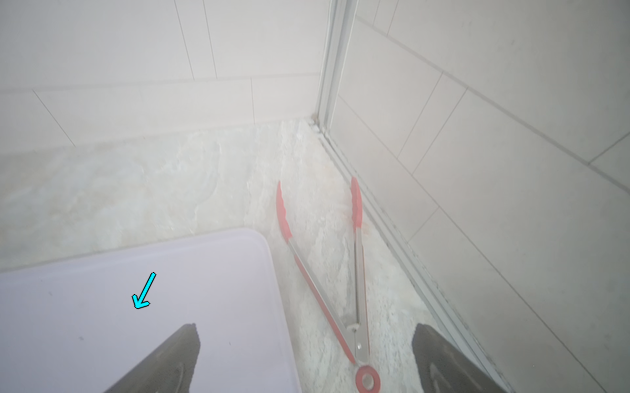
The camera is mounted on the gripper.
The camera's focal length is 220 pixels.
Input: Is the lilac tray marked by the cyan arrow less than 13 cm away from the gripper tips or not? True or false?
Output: false
